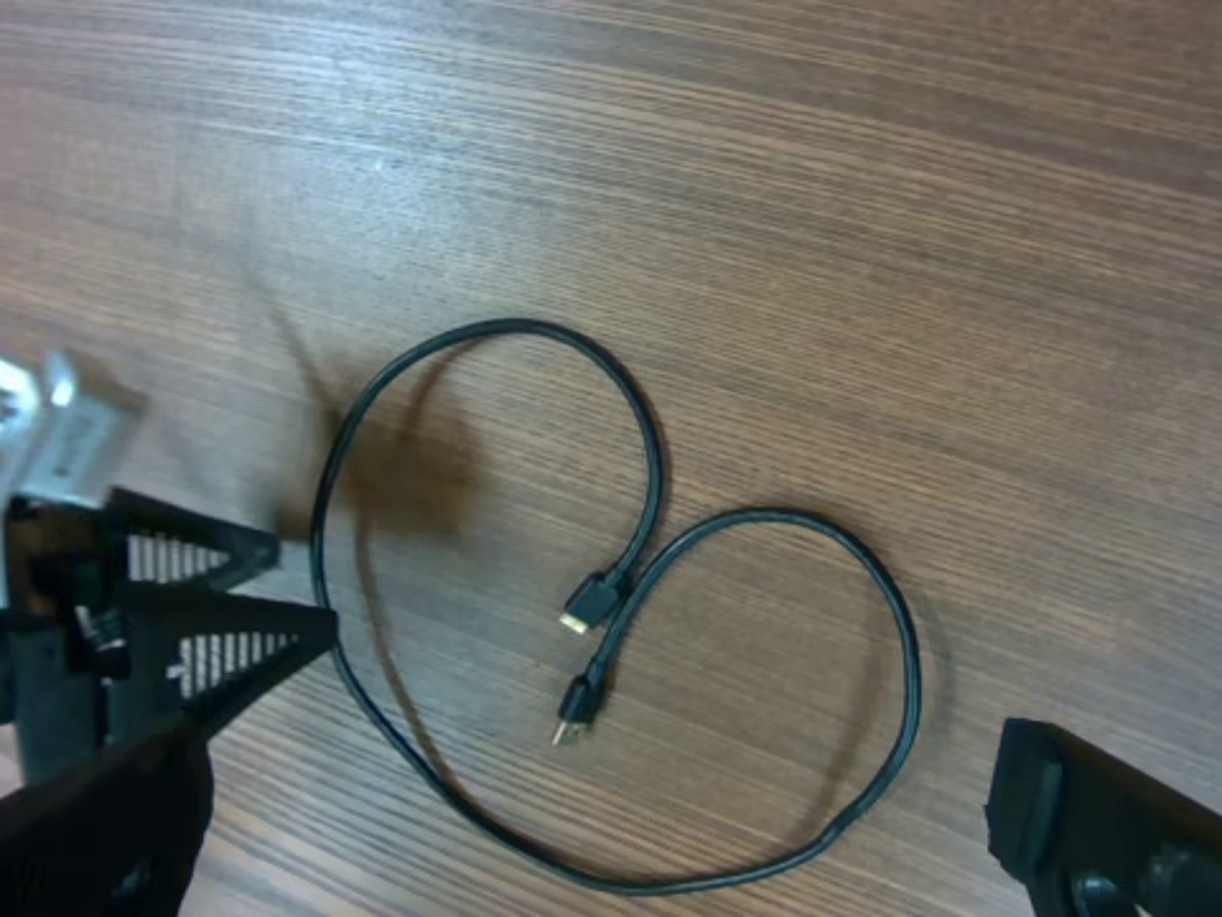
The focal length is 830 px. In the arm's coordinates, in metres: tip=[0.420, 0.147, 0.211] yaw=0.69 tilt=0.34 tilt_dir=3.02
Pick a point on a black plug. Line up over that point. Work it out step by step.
Black plug: at (596, 599)
Spot straight below the gripper: (759, 446)
Offset right in the picture ~ -0.061 m
Offset up in the picture ~ -0.065 m
Picture right, in the arm's axes = (cos(yaw), sin(yaw)) = (cos(0.69), sin(0.69)) = (0.771, 0.637)
Picture up, in the arm's axes = (-sin(yaw), cos(yaw)) = (-0.637, 0.771)
Move = offset right * picture right + offset up * picture up = -0.061 * (0.771, 0.637) + (-0.065) * (-0.637, 0.771) = (-0.006, -0.089) m
Target = tip + move = (0.420, 0.147) + (-0.006, -0.089) = (0.414, 0.058) m
Length of the move = sqrt((-0.006)**2 + (-0.089)**2) = 0.089 m
Lined up before the move (within 0.02 m)? 0.089 >= 0.02, so no
